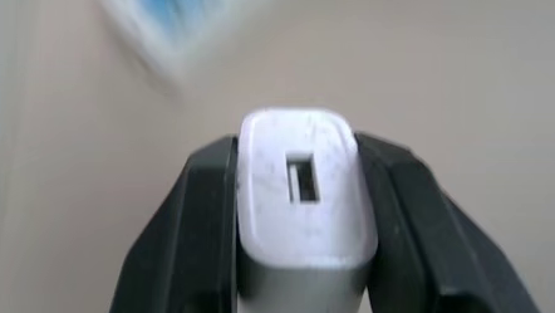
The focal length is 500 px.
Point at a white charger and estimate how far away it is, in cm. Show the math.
Pixel: (304, 213)
Edge pixels: (242, 250), (376, 250)
Span in the image = 376 − 242 = 134 px
Physical span ≈ 2.0 cm
Depth = focal length × physical span ÷ span in the image = 500 × 2.0 ÷ 134 = 7.5 cm
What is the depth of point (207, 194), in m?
0.075
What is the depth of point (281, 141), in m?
0.093
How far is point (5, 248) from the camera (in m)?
0.243
